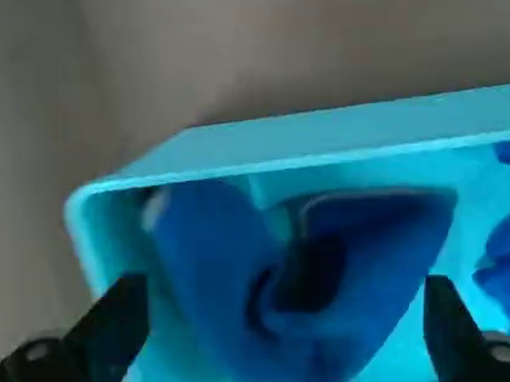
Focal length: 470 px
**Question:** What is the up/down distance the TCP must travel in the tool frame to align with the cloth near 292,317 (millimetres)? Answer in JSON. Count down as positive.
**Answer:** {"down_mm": 43}

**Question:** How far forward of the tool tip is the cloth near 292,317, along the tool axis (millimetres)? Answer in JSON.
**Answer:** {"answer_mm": 54}

